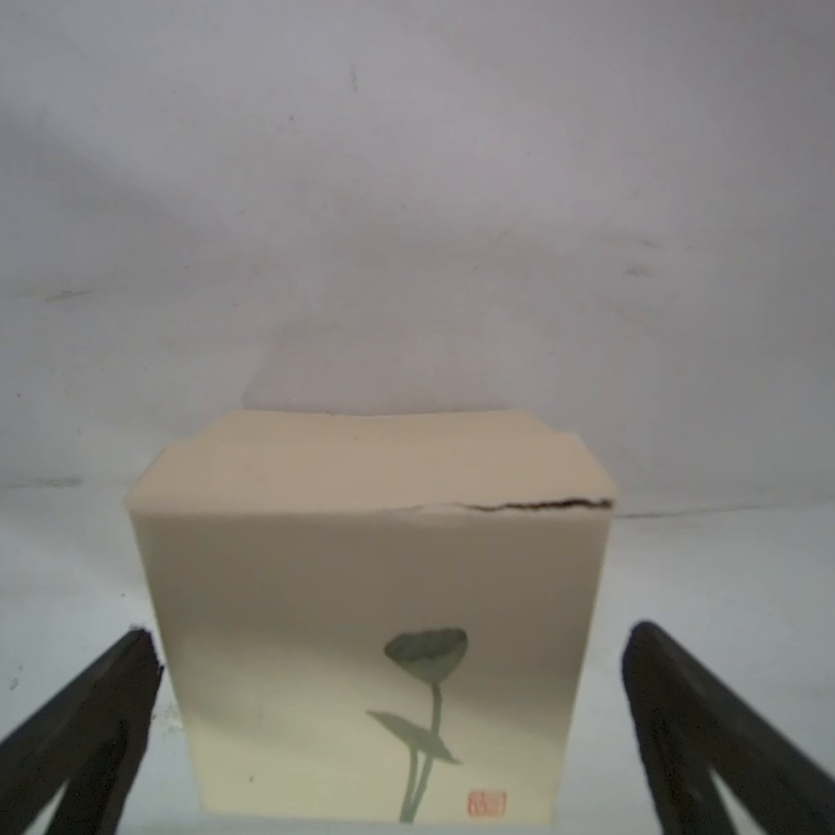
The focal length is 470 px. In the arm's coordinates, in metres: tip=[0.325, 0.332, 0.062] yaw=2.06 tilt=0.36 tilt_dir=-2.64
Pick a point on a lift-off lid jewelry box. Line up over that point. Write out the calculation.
Lift-off lid jewelry box: at (367, 578)
Spot straight below the gripper: (386, 666)
Gap right in the picture ≈ -0.003 m
Gap up in the picture ≈ 0.021 m
Picture right, in the arm's axes = (cos(yaw), sin(yaw)) = (cos(2.06), sin(2.06)) = (-0.470, 0.883)
Picture up, in the arm's axes = (-sin(yaw), cos(yaw)) = (-0.883, -0.470)
Move = gap right * picture right + gap up * picture up = -0.003 * (-0.470, 0.883) + 0.021 * (-0.883, -0.470) = (-0.017, -0.013) m
Target = tip + move = (0.325, 0.332) + (-0.017, -0.013) = (0.308, 0.319) m
Length of the move = sqrt((-0.017)^2 + (-0.013)^2) = 0.021 m
Already lined up (within 0.02 m)? 0.021 >= 0.02, so no
